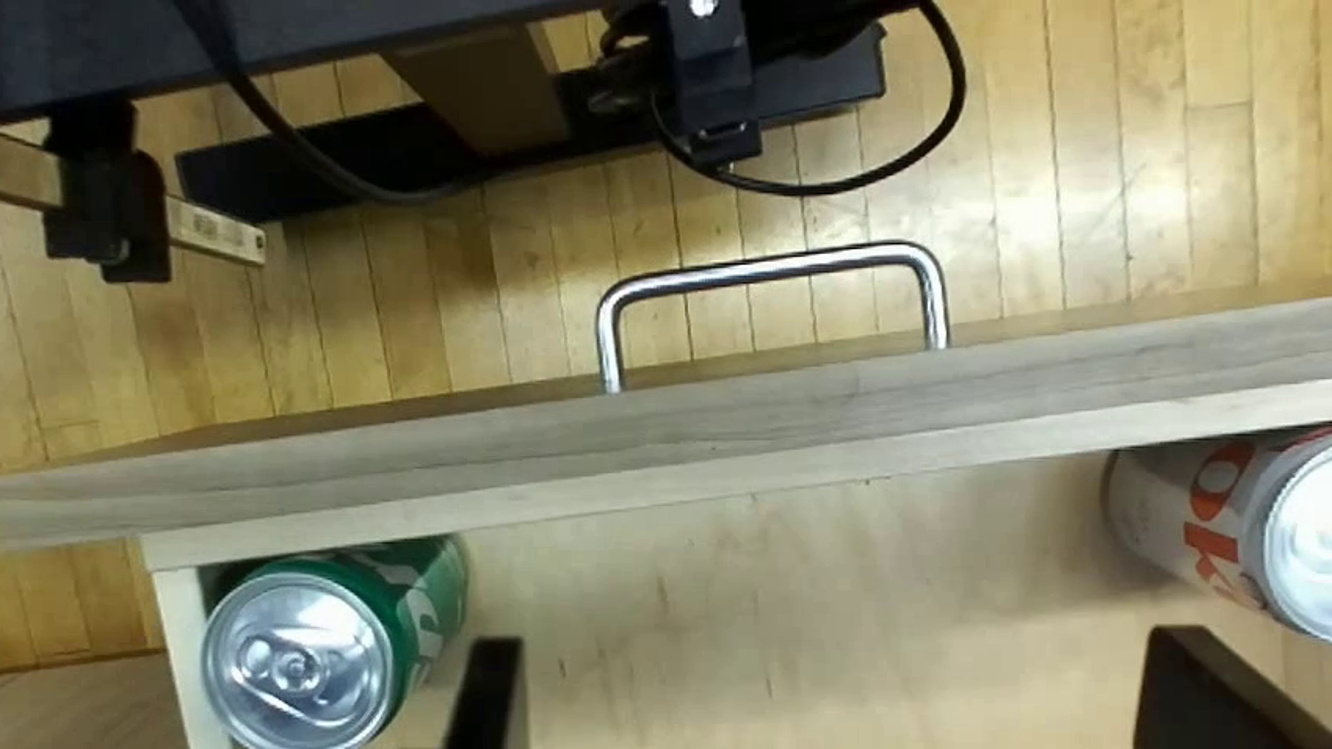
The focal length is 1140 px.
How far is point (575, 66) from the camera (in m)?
1.029
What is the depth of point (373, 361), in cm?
109.1
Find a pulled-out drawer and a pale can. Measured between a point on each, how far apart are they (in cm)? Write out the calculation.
Pulled-out drawer: pixel (861, 411), depth ~ 28.8 cm
Pale can: pixel (1315, 530), depth ~ 29.3 cm
Gap across the image ~ 12.1 cm
Depth gap = 29.3 - 28.8 = 0.5 cm
Total distance = sqrt(gap across the image**2 + depth gap**2) = sqrt(12.1**2 + 0.5**2) = 12.1 cm
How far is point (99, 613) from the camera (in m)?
1.144
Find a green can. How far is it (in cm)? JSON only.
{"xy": [325, 654], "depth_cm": 30.7}
